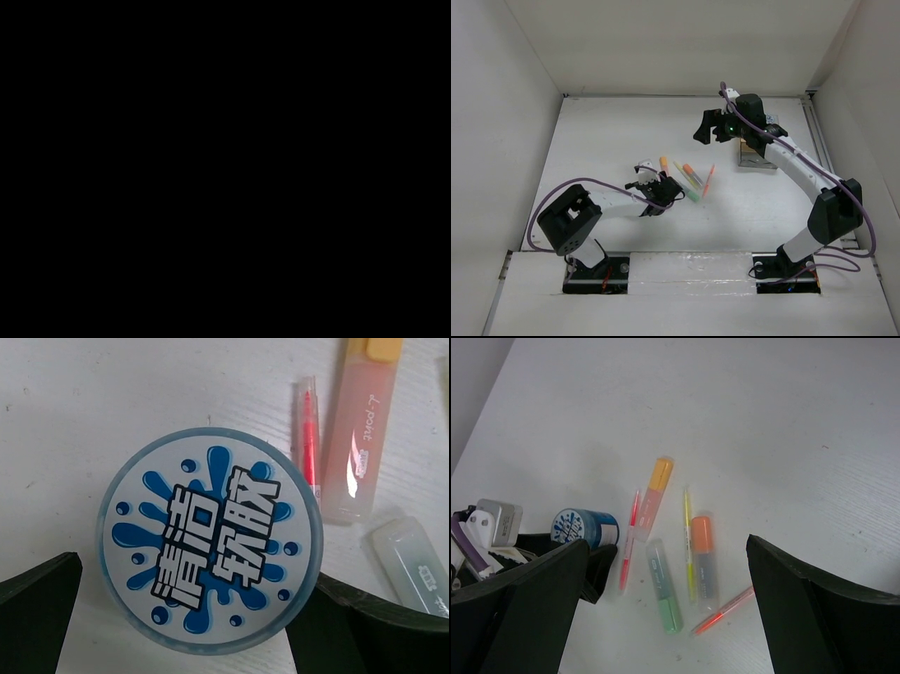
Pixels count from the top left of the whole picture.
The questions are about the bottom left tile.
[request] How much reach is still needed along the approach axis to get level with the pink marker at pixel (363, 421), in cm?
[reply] 4.7 centimetres
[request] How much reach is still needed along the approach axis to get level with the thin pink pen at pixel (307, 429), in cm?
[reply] 5.0 centimetres
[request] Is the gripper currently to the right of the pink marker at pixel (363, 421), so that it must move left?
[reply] Nope
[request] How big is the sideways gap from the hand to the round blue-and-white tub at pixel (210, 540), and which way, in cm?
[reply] Right: 1.2 centimetres
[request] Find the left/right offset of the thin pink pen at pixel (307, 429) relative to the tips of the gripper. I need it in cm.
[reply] Right: 6.3 centimetres
